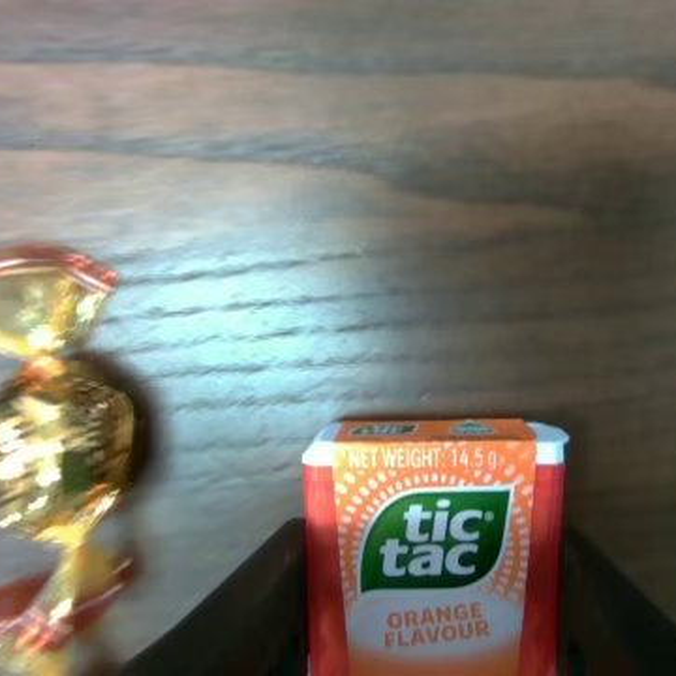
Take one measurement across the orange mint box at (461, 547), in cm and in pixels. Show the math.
Actual size: about 3.5 cm
Edge pixels: (308, 547), (558, 547)
Size in pixels = 558 - 308 = 250 px
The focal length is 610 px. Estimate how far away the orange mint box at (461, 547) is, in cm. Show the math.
Distance = focal length * actual size / size in pixels = 610 * 3.5 / 250 = 8.5 cm
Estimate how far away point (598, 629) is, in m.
0.068
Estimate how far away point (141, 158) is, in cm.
10.2
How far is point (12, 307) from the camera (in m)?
0.097
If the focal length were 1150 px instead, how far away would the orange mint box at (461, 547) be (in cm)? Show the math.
Distance = focal length * actual size / size in pixels = 1150 * 3.5 / 250 = 16.1 cm
